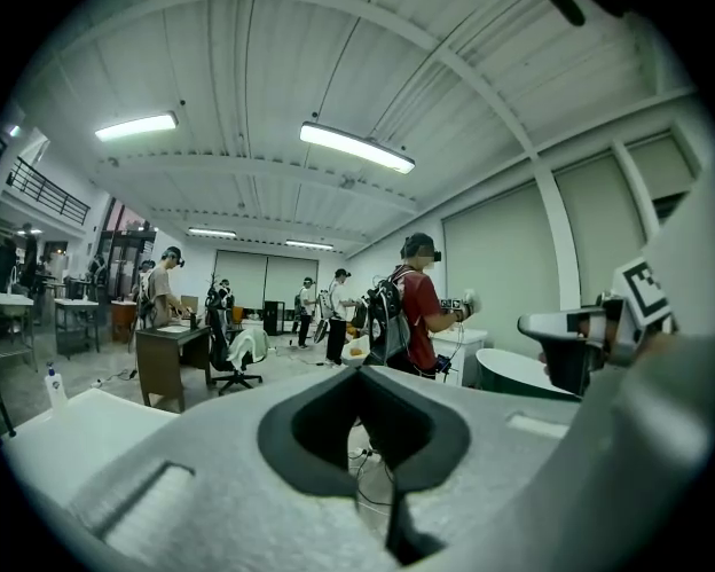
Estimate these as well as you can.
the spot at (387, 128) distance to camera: 1.41 m
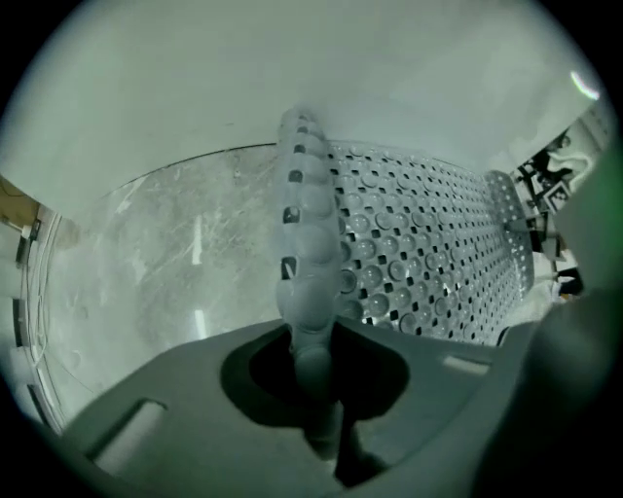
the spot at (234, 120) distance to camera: 0.15 m
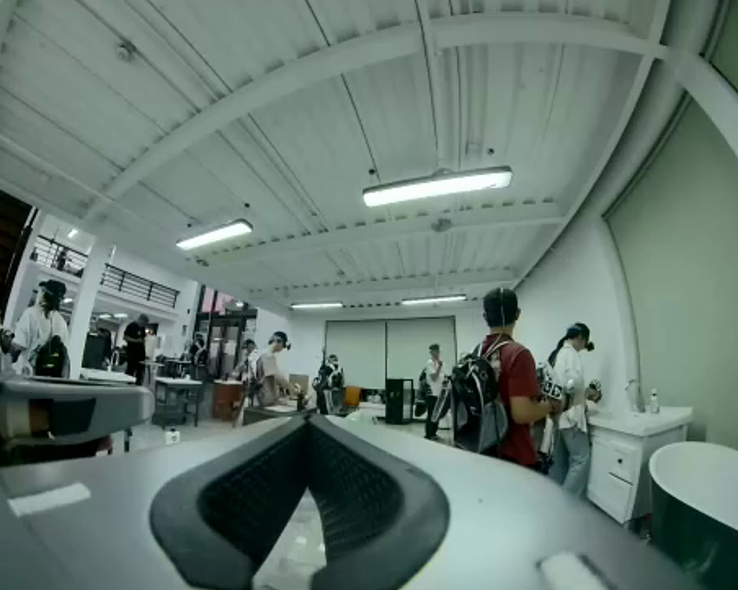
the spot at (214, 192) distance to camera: 2.14 m
